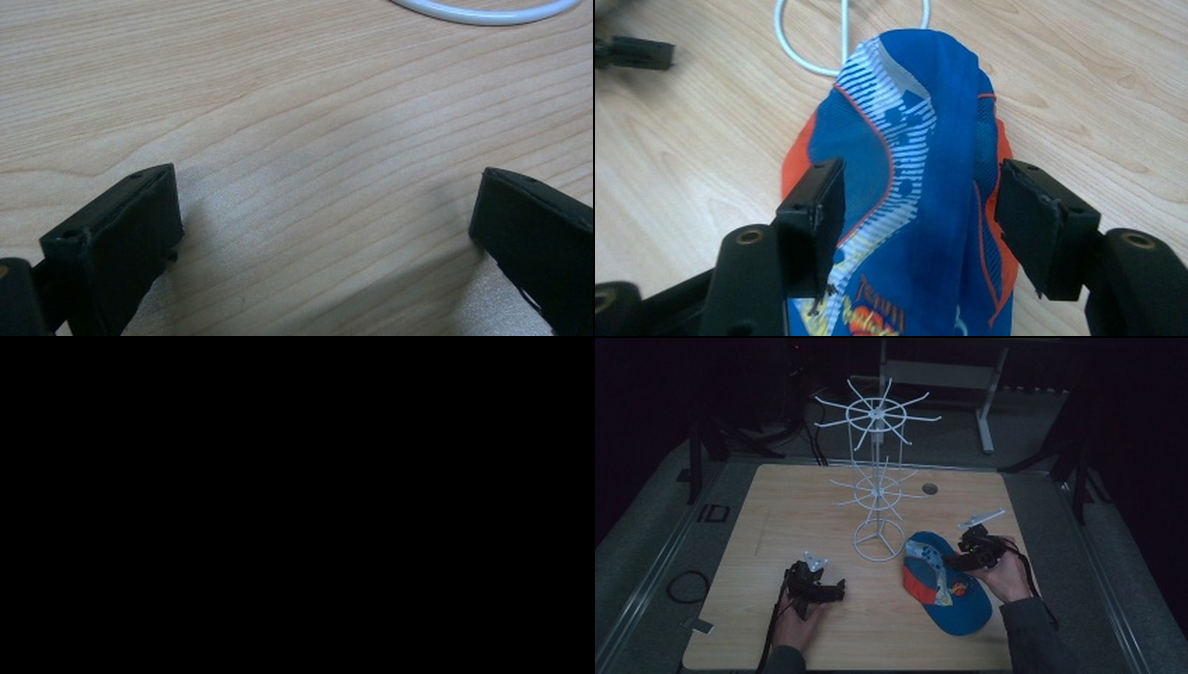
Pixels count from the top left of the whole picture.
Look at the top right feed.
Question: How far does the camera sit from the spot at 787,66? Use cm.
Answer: It's roughly 26.1cm from the lens.

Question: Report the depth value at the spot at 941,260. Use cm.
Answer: The depth is 12.3cm.

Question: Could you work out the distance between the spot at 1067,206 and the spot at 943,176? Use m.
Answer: Straight line: 0.060m.

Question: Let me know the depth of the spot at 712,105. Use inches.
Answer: Close to 9.9in.

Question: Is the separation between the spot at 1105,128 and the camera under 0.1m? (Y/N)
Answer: N.

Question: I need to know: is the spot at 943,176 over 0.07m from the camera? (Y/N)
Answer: Y.

